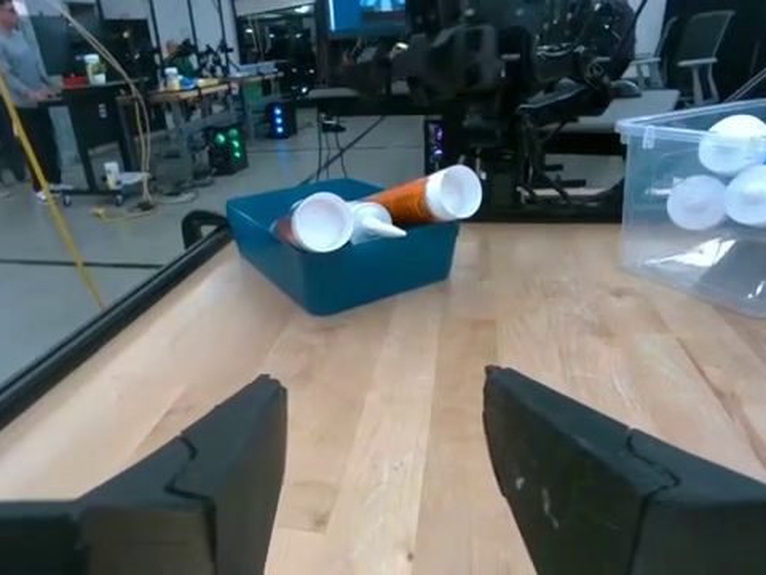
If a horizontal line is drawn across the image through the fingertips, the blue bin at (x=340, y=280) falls above it.
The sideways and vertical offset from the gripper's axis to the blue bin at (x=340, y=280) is 0.5cm left and 10.0cm down.
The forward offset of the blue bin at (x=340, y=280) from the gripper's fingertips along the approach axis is 36.5cm.
